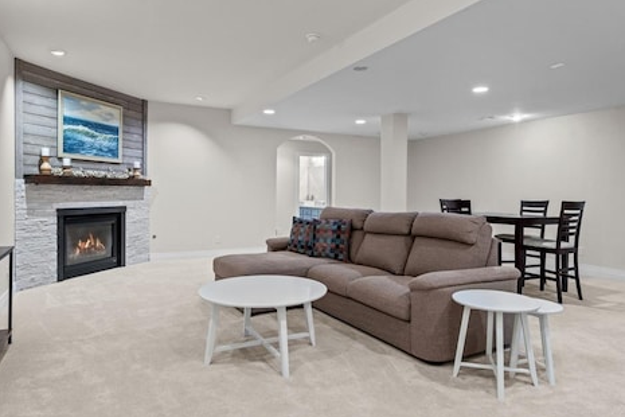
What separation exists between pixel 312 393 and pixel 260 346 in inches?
33.1

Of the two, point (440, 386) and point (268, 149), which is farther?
point (268, 149)

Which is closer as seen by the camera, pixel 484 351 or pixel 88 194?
pixel 484 351

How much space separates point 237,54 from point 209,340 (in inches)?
120

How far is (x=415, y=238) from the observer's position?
3.88 metres

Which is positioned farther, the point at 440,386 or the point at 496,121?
the point at 496,121

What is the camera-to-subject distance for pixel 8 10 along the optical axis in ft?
11.4

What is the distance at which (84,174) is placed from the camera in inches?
219

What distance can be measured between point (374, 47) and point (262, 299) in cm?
231

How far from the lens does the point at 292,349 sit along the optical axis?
10.1 feet

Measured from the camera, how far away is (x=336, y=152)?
892 cm

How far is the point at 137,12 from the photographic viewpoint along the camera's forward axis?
3.52 meters

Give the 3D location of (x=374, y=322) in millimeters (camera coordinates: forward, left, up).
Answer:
(3259, -451, -826)

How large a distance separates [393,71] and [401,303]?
7.66ft

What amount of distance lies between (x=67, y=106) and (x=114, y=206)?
1.48 metres

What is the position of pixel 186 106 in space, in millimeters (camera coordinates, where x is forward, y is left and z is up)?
(7160, 2102, 1692)

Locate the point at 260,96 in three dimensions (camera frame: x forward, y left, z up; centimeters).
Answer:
(625, 76, 163)

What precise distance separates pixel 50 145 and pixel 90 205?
0.90 m

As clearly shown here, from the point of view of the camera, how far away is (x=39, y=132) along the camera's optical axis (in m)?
5.16

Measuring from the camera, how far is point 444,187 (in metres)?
8.79

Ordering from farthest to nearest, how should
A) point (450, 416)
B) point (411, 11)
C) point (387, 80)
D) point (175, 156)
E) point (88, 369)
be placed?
point (175, 156)
point (387, 80)
point (411, 11)
point (88, 369)
point (450, 416)

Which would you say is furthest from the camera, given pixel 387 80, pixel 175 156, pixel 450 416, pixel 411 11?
pixel 175 156

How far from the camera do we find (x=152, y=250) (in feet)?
22.8
